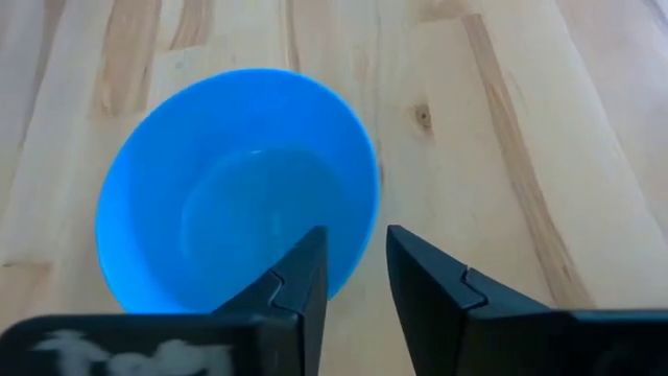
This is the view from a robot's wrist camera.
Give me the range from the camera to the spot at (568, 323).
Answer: Approx. 3.7 centimeters
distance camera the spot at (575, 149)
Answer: Approx. 16.9 centimeters
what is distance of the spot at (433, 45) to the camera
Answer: Approx. 20.4 centimeters
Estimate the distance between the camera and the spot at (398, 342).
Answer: Approx. 14.9 centimeters
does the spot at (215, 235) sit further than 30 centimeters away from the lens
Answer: No
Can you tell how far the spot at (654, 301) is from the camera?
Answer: Approx. 14.0 centimeters
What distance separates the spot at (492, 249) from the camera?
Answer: Approx. 15.7 centimeters
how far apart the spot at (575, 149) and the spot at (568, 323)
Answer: Approx. 16.6 centimeters
